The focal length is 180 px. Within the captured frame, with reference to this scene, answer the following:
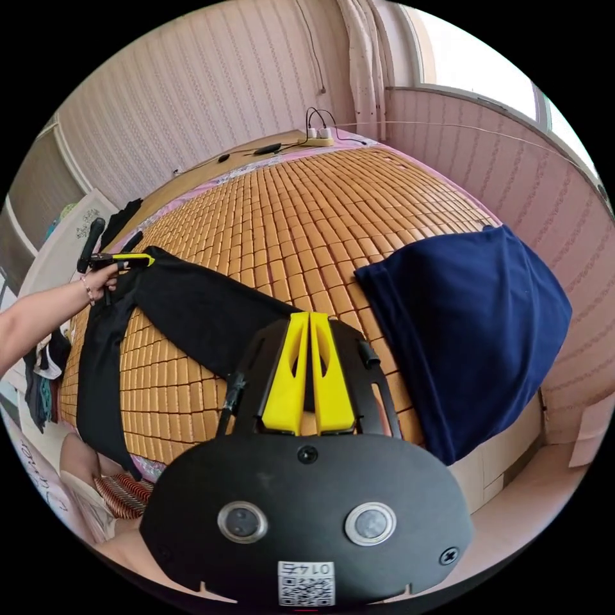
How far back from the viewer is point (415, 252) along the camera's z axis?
0.16m

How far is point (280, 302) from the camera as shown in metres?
0.21

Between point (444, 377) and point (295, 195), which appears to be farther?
point (295, 195)

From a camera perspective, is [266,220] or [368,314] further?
[266,220]

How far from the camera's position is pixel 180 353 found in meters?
0.21

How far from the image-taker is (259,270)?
0.25 m

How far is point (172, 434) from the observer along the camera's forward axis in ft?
0.52

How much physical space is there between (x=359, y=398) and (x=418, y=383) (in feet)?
0.35

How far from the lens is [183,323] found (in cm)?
22.8

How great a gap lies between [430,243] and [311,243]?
6.57 inches

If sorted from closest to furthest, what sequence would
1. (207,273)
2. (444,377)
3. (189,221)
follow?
(444,377) < (207,273) < (189,221)

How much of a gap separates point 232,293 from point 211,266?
0.10m

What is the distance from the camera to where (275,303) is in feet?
0.70

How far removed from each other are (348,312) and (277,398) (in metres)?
0.14

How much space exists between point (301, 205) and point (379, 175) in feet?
0.78

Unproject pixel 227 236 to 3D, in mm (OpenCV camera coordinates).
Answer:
(-164, -154, 320)

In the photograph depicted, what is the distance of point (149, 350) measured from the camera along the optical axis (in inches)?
8.79

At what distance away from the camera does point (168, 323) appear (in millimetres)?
234

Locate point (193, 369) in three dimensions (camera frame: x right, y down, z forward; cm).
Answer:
(-14.9, 7.3, 19.5)

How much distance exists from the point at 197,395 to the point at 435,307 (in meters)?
0.27

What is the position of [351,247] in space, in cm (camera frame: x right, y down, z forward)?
(6.0, -9.3, 24.3)

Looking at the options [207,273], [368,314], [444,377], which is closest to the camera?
[444,377]

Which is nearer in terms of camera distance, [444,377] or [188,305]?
[444,377]
